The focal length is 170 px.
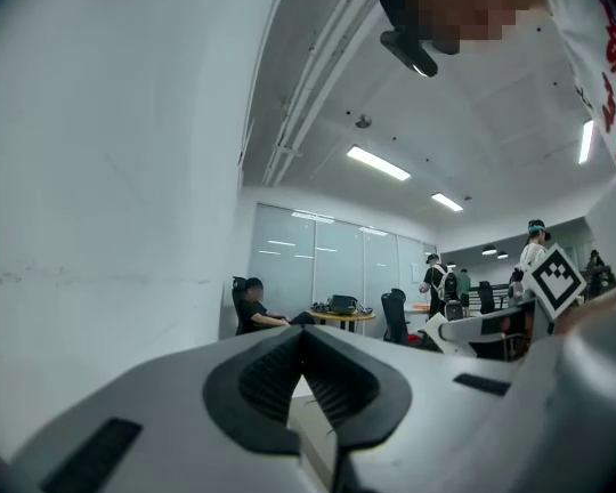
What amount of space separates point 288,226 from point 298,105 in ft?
5.657

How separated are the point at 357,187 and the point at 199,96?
3.644 meters

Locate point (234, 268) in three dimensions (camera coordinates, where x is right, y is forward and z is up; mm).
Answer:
(-1008, 2237, -309)

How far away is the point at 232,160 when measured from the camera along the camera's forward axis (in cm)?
93.1

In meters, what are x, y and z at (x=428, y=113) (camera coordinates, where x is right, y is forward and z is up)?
(1.935, 2.032, 2.094)

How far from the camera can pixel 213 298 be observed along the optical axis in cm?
108.9

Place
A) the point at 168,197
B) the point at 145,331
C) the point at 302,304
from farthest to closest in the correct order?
the point at 302,304 > the point at 168,197 > the point at 145,331

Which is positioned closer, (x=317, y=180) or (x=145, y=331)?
(x=145, y=331)

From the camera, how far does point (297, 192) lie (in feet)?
9.589

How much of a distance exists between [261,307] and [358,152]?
2.299m

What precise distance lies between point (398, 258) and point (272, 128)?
11.757ft

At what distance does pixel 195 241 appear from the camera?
1.561ft

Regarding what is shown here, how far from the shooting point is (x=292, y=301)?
252.5 centimetres

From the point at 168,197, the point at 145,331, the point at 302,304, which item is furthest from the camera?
the point at 302,304

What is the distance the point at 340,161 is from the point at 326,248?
174.6 cm

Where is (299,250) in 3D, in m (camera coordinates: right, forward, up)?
(-0.136, 2.728, -0.064)

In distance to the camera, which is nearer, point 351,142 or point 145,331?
point 145,331

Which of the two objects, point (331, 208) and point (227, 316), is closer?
point (227, 316)

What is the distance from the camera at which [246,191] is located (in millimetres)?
2545

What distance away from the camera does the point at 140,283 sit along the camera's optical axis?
182mm

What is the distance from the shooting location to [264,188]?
268.1 cm

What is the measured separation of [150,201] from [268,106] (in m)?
2.686

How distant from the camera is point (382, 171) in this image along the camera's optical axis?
344.2 cm
